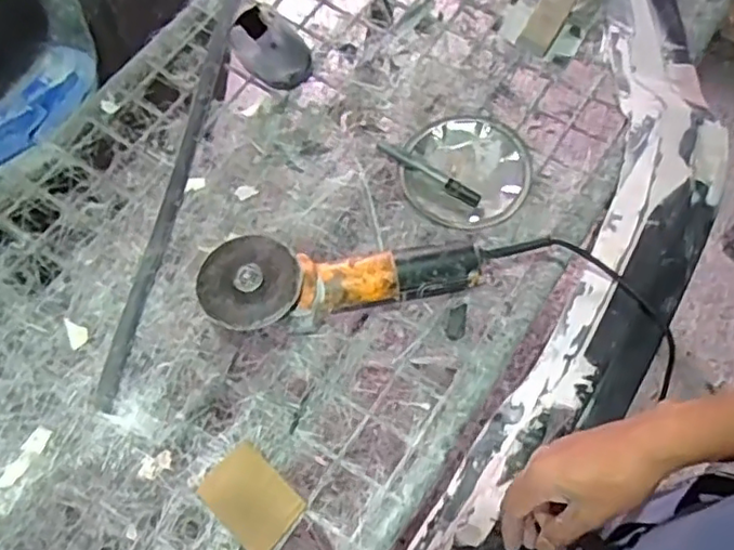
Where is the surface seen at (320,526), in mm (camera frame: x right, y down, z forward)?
(-44, 240, 624)

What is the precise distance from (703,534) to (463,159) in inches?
20.45

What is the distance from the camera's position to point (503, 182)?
77.2 cm

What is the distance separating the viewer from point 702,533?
356 millimetres

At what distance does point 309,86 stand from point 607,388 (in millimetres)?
519

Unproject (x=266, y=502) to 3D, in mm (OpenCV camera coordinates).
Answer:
(-97, 220, 632)

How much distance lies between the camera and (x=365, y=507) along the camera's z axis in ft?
2.058

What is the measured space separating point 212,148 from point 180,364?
0.901 feet

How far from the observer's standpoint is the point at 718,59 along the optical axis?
1.852 m

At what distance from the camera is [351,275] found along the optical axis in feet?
2.205

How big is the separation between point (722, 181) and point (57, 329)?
74.3cm

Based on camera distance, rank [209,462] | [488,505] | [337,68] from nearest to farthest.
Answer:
[488,505] < [209,462] < [337,68]

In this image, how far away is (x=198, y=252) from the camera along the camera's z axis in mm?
756

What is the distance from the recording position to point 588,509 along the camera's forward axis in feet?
1.518

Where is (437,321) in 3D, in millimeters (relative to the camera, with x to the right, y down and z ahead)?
(77, 50, 710)

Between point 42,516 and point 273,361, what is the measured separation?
26.8 cm

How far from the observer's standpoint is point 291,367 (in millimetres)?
700

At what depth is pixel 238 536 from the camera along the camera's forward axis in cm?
61.8

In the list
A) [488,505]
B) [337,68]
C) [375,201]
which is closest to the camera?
[488,505]

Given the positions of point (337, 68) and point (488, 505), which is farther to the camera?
point (337, 68)

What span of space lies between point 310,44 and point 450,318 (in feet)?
1.369

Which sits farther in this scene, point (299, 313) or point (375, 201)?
point (375, 201)
